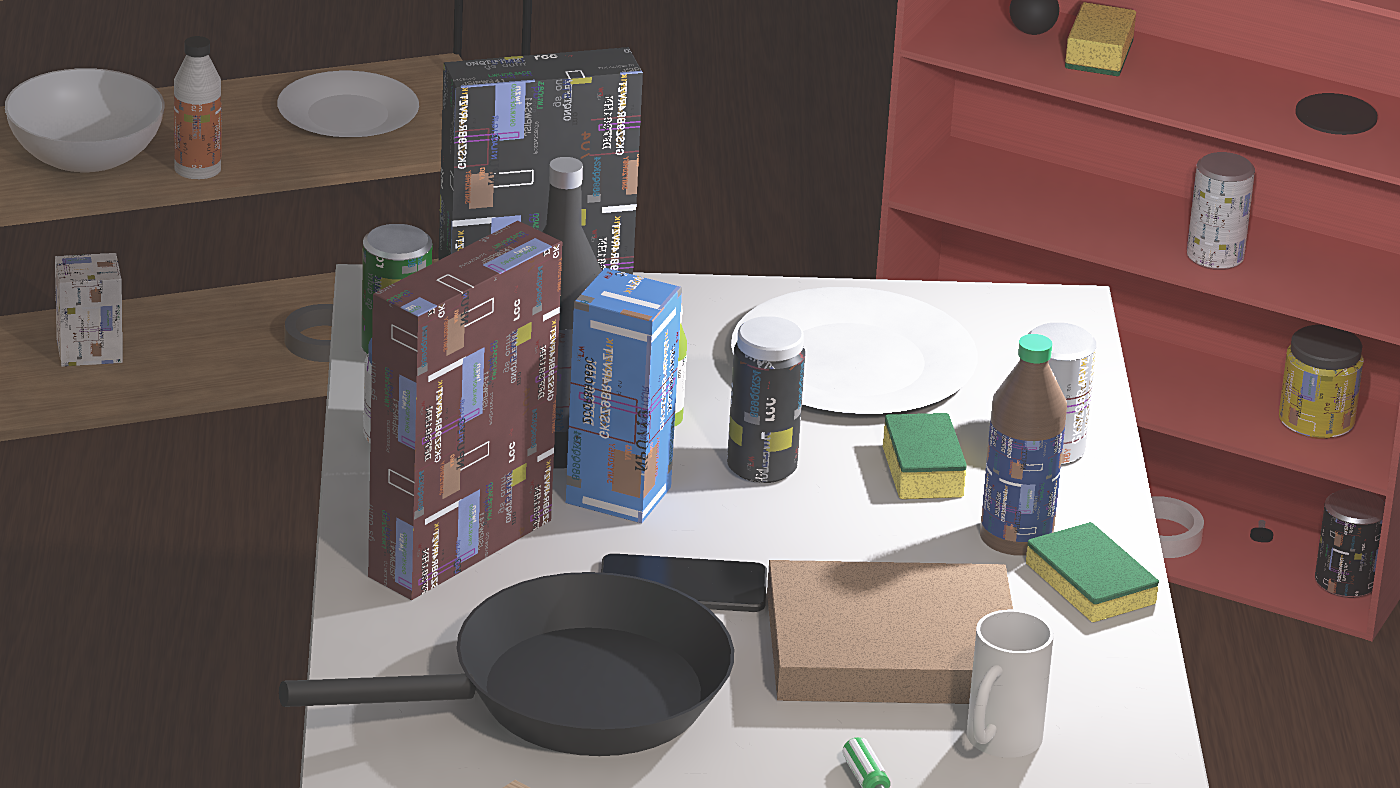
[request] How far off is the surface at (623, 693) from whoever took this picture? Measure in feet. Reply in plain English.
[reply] The camera is 13.9 ft from the surface at (623, 693).
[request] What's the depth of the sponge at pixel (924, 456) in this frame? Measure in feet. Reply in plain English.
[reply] Looks like 14.9 ft.
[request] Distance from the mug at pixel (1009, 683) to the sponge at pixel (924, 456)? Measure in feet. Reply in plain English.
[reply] It's about 1.4 ft.
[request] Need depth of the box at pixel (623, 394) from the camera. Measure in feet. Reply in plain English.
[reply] Approximately 14.5 ft.
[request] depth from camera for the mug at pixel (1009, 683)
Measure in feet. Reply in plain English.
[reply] Estimated at 13.6 ft.
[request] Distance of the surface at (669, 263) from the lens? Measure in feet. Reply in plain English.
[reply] 20.9 ft.
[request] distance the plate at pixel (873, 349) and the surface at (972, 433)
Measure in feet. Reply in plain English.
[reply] ~0.6 ft
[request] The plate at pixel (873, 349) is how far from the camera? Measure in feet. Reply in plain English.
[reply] I'd say 15.6 ft.
